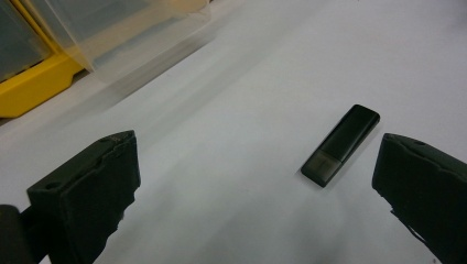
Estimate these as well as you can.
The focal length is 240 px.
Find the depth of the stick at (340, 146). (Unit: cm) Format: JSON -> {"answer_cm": 14}
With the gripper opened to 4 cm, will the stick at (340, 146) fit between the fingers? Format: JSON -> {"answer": true}
